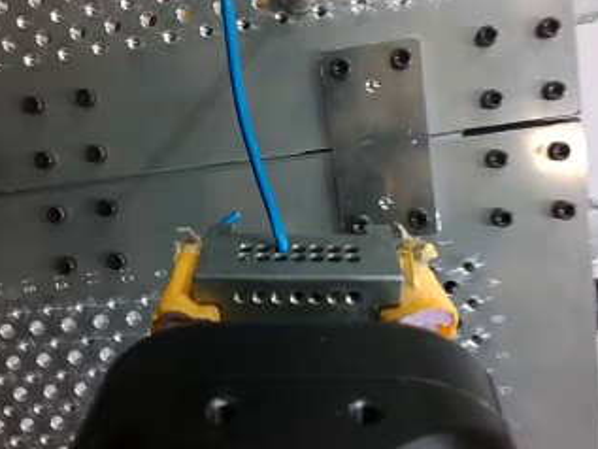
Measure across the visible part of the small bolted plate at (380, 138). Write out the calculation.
True size ~ 5.4 cm
Opposite edges: (330, 146), (427, 135)
Apparent size = sqrt((427 - 330)**2 + (146 - 135)**2) = 98 px
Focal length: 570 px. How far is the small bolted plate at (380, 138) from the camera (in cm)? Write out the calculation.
Distance from the camera = focal length * true size / apparent size = 570 * 5.4 / 98 = 31.4 cm
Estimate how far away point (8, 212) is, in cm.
34.5
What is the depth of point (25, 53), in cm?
33.5
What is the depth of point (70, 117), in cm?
33.8
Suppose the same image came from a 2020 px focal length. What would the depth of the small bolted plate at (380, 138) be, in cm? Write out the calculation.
Distance from the camera = focal length * true size / apparent size = 2020 * 5.4 / 98 = 111.3 cm
